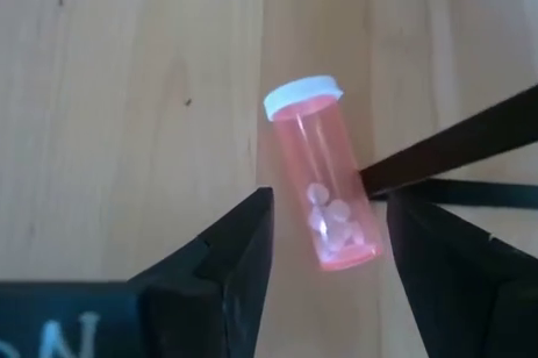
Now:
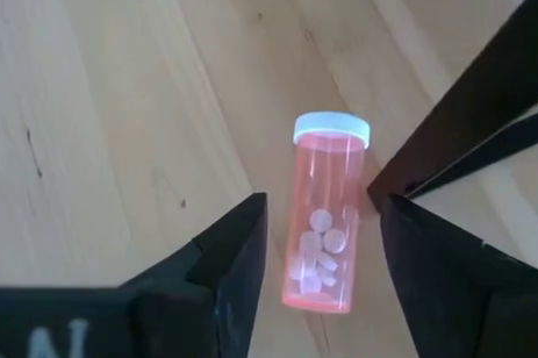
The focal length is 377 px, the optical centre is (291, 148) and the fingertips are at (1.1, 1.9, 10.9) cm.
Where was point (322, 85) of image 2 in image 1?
[359, 65]
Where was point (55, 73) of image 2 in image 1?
out of view
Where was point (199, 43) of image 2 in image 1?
out of view
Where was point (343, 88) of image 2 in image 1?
[374, 77]
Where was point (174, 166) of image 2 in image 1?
[197, 67]
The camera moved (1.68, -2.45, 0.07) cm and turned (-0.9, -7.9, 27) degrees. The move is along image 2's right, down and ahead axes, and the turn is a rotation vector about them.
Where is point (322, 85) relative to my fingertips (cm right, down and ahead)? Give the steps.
Match in image 1: (359, 65)
Lens distortion: small
With the camera's turn undone = (359, 65) rotated by (0.9, 7.9, -27) degrees = (364, 22)
Parallax in y = 22 − 85 = -63 px
Pixels from centre = 22 − 148 = -126 px
Depth = (focal length × move down − pixels from centre × move ahead) ÷ parallax = (377 × (-2.45) − (-126) × 0.07) ÷ (-63) = (-923.65 − (-8.82)) ÷ (-63) = -914.83 ÷ (-63) = 14.5 cm
Right of the camera = (x − centre x) × depth ÷ focal length = (322 − 291) × 14.5 ÷ 377 = 1.2 cm
Down from the camera = (y − centre y) × depth ÷ focal length = (85 − 148) × 14.5 ÷ 377 = -2.4 cm
Offset = (right, down, depth) − fingertips = (1.2, -2.4, 14.5) − (1.1, 1.9, 10.9) = (0.1, -4.3, 3.6) cm
Between the fingers? no
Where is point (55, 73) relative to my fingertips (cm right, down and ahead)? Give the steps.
Match in image 1: out of view, so can't triangulate
Depth ≈ 15.1 cm
Right of the camera = (x − centre x) × depth ÷ focal length = (55 − 291) × 15.1 ÷ 377 = -9.5 cm
Down from the camera = (y − centre y) × depth ÷ focal length = (73 − 148) × 15.1 ÷ 377 = -3.0 cm
Offset = (right, down, depth) − fingertips = (-9.5, -3.0, 15.1) − (1.1, 1.9, 10.9) = (-10.6, -4.9, 4.2) cm
Between the fingers? no
